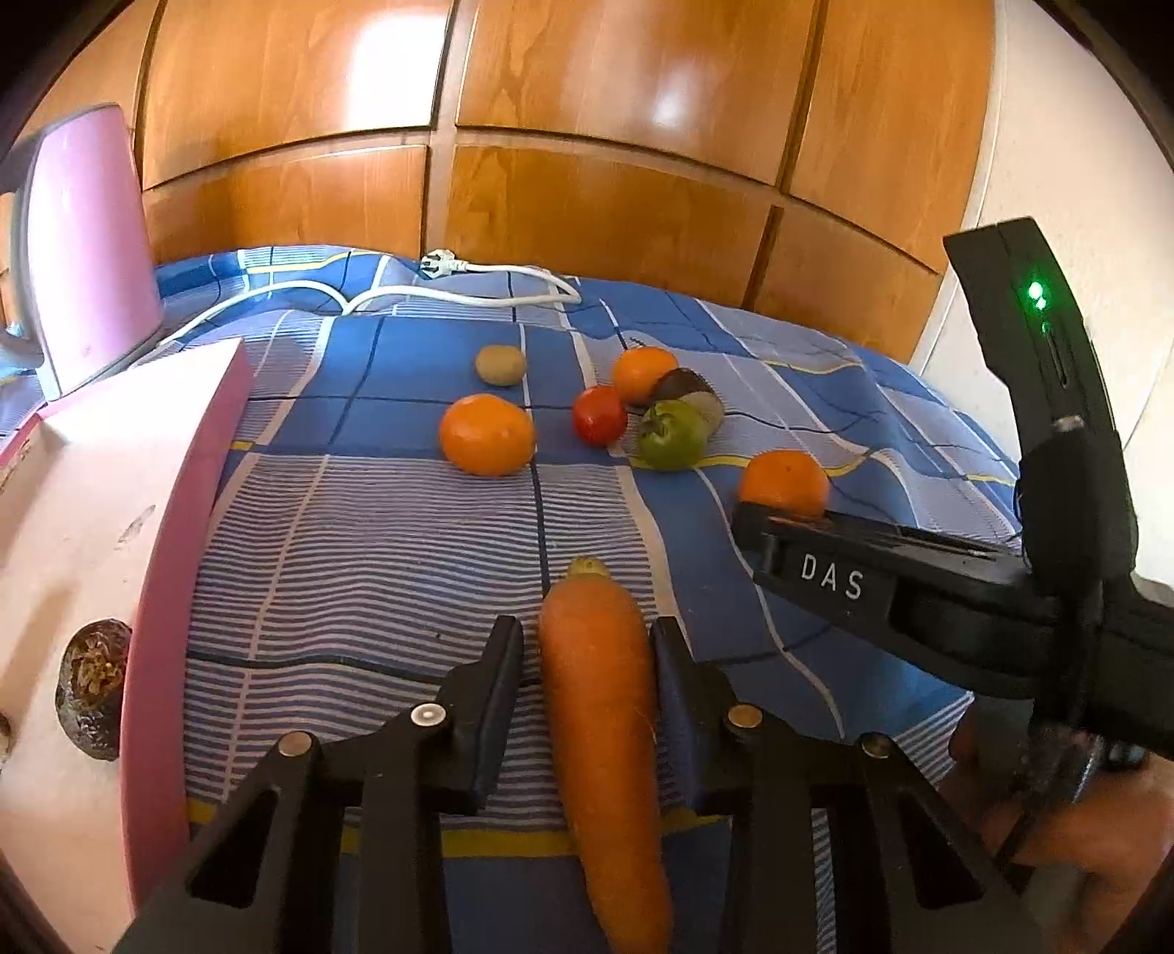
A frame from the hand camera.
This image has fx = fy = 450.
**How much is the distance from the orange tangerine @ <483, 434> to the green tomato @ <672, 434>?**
8.3 cm

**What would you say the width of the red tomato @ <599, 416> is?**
I'd put it at 2.5 cm.

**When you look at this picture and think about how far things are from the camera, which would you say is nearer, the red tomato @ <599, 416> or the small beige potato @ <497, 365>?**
The red tomato is nearer the lens.

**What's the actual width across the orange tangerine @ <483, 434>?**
3.9 cm or so.

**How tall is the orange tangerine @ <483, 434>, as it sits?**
I'd say 2.5 cm.

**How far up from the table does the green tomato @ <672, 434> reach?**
It's 2.6 cm tall.

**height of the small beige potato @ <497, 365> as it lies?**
Its top is 1.7 cm up.

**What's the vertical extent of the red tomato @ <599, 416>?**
I'd say 2.1 cm.

